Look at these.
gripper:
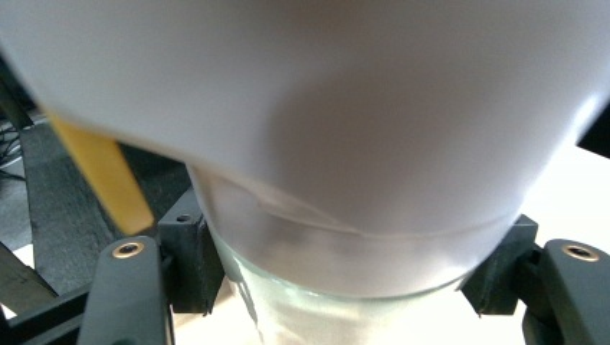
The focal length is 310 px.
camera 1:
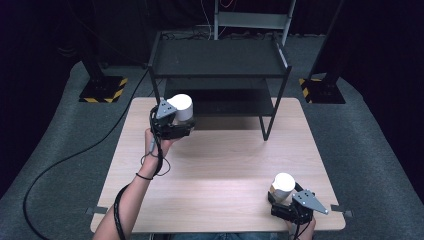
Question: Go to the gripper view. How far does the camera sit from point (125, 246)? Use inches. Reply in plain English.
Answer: The camera is separated from point (125, 246) by 2.8 inches.

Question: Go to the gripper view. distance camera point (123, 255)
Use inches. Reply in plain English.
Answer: From where the picture was taken, point (123, 255) is about 2.6 inches away.

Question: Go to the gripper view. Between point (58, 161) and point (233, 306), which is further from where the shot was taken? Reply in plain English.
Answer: From the camera's viewpoint, the farther of point (233, 306) and point (58, 161) is point (233, 306).

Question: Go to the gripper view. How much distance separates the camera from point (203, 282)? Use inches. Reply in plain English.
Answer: In camera coordinates, point (203, 282) has a depth of 3.0 inches.

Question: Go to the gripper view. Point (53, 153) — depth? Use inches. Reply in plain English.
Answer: Seen from the camera, point (53, 153) lies at a depth of 8.8 inches.

